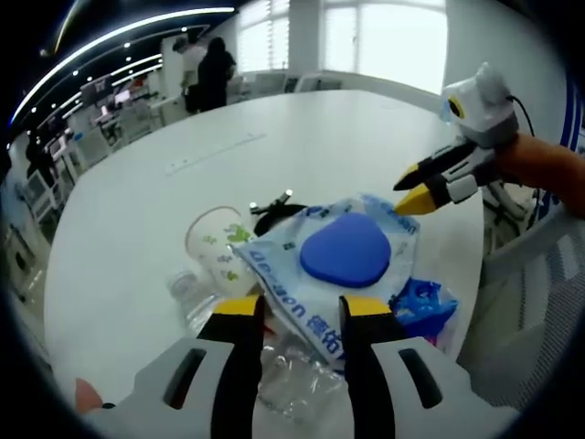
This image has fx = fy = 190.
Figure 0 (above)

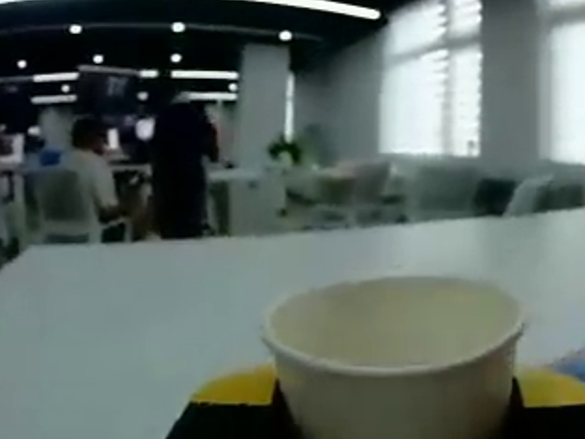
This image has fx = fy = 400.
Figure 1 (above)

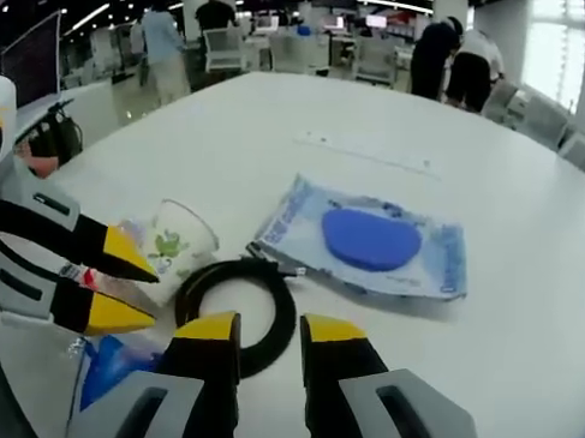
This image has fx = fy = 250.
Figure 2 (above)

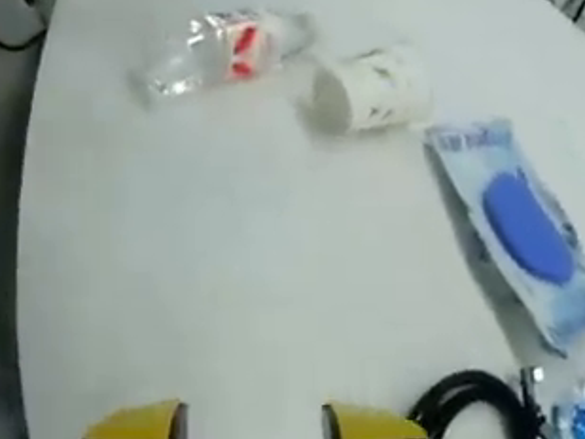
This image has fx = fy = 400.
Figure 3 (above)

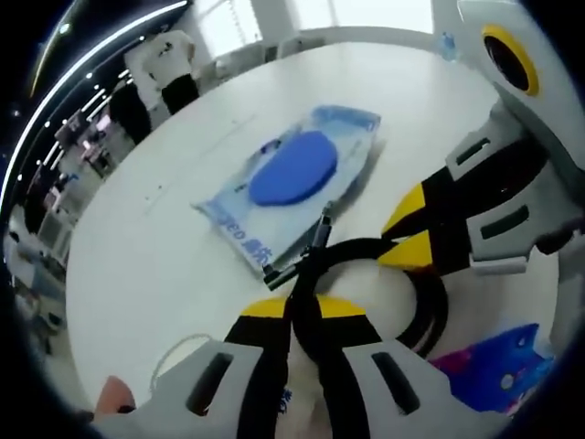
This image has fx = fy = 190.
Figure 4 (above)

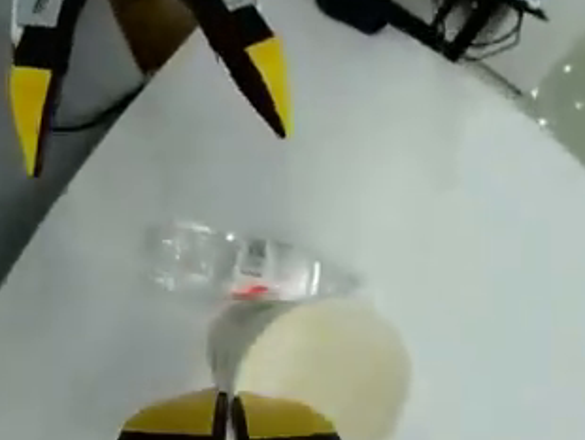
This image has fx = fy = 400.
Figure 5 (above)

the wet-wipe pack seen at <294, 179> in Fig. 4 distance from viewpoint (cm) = 18.5
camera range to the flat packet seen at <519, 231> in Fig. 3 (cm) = 27.8
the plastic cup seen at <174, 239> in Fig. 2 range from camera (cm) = 19.1
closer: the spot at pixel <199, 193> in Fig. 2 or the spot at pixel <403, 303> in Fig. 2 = spot at pixel <403, 303> in Fig. 2
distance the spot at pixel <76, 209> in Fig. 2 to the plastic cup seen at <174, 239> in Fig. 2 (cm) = 8.6
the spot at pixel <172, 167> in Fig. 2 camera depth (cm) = 37.7
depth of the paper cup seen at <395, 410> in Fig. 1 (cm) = 7.1
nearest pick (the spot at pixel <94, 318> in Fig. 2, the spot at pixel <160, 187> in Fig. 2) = spot at pixel <94, 318> in Fig. 2
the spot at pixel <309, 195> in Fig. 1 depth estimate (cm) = 343.1
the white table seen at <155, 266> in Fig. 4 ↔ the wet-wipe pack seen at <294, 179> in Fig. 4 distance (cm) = 19.1
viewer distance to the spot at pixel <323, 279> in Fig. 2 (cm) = 23.4
